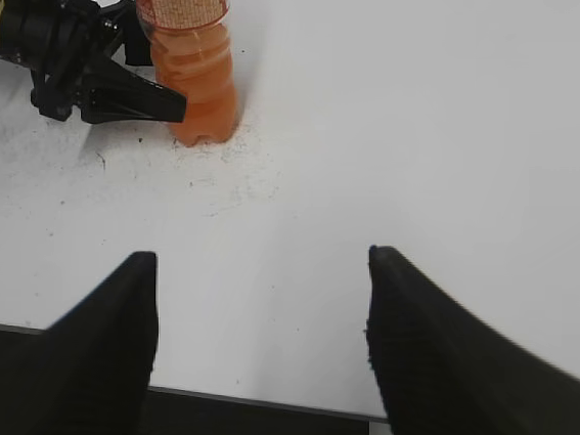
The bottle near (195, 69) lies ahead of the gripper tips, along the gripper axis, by 8.8 in.
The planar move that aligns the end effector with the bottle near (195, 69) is 1.6 in left and 0.3 in up.
